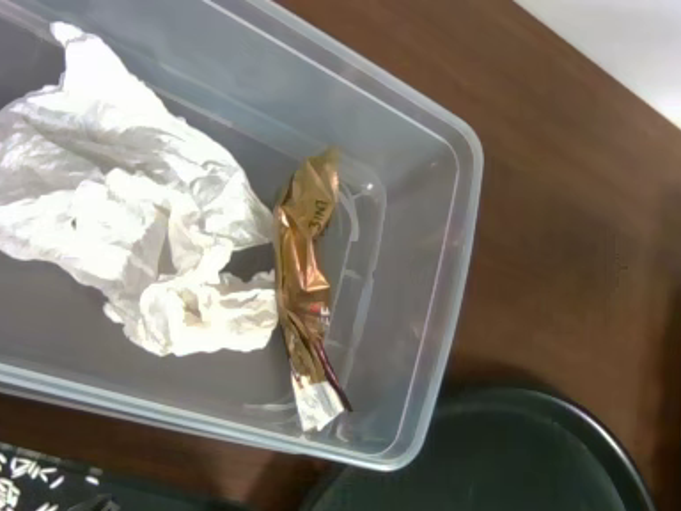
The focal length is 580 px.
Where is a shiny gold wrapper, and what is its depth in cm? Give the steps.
Pixel: (307, 267)
Opposite edges: (275, 293), (330, 290)
Span in pixels = √((330 - 275)² + (293 - 290)²) = 55 px
Actual span ≈ 3.1 cm
Distance = focal length × actual span / span in pixels = 580 × 3.1 / 55 = 32.7 cm
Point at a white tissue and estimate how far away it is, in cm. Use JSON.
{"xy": [109, 213], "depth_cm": 26.6}
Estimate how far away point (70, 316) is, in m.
0.289
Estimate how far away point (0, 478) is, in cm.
26.8
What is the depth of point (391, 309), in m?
0.338
